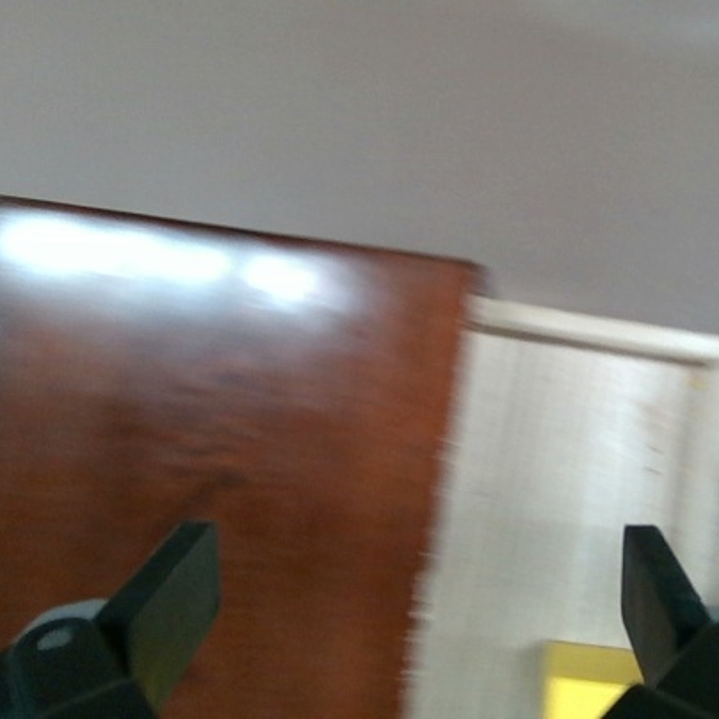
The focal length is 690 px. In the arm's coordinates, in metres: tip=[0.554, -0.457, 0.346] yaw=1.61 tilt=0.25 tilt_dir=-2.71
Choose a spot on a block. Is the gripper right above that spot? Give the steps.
Block: at (600, 686)
Where the gripper would land: (487, 464)
Error right in the picture ≈ 0.056 m
Error up in the picture ≈ -0.103 m
Picture right, in the arm's axes = (cos(yaw), sin(yaw)) = (cos(1.61), sin(1.61)) = (-0.039, 0.999)
Picture up, in the arm's axes = (-sin(yaw), cos(yaw)) = (-0.999, -0.039)
Move = error right × picture right + error up × picture up = 0.056 × (-0.039, 0.999) + (-0.103) × (-0.999, -0.039) = (0.101, 0.060) m
Target = tip + move = (0.554, -0.457) + (0.101, 0.060) = (0.655, -0.397) m
Length of the move = √(0.101² + 0.060²) = 0.117 m
Lined up (within 0.02 m)? 0.117 ≥ 0.02, so no
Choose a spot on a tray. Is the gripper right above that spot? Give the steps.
Tray: at (600, 454)
Where the gripper would land: (487, 464)
Error right in the picture ≈ 0.064 m
Error up in the picture ≈ 0.005 m
Picture right, in the arm's axes = (cos(yaw), sin(yaw)) = (cos(1.61), sin(1.61)) = (-0.039, 0.999)
Picture up, in the arm's axes = (-sin(yaw), cos(yaw)) = (-0.999, -0.039)
Move = error right × picture right + error up × picture up = 0.064 × (-0.039, 0.999) + 0.005 × (-0.999, -0.039) = (-0.007, 0.064) m
Target = tip + move = (0.554, -0.457) + (-0.007, 0.064) = (0.547, -0.393) m
Length of the move = √((-0.007)² + 0.064²) = 0.064 m
Lined up (within 0.02 m)? 0.064 ≥ 0.02, so no
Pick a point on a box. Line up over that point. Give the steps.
Box: at (193, 435)
Where the gripper would land: (487, 464)
Error right in the picture ≈ -0.128 m
Error up in the picture ≈ 0.024 m
Picture right, in the arm's axes = (cos(yaw), sin(yaw)) = (cos(1.61), sin(1.61)) = (-0.039, 0.999)
Picture up, in the arm's axes = (-sin(yaw), cos(yaw)) = (-0.999, -0.039)
Move = error right × picture right + error up × picture up = -0.128 × (-0.039, 0.999) + 0.024 × (-0.999, -0.039) = (-0.019, -0.129) m
Target = tip + move = (0.554, -0.457) + (-0.019, -0.129) = (0.535, -0.586) m
Length of the move = √((-0.019)² + (-0.129)²) = 0.130 m
Lined up before the move (within 0.02 m)? 0.130 ≥ 0.02, so no
